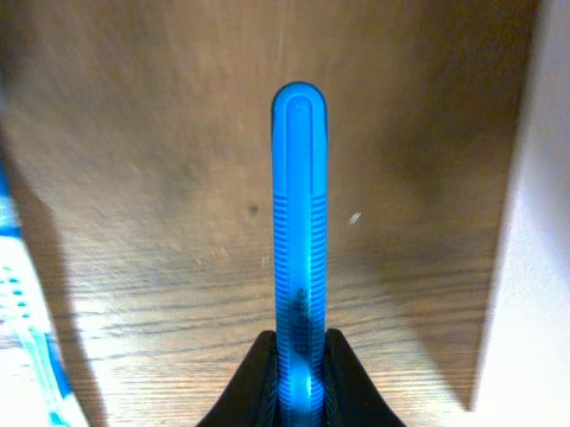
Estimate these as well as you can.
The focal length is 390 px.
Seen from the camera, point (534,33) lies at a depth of 12 cm.
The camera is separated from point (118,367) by 16 cm.
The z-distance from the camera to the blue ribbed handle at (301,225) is 7 cm.
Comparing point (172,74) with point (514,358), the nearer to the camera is point (172,74).
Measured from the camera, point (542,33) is 12 cm away.
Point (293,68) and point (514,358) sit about 14 cm from each other.
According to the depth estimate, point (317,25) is 12 cm from the camera.
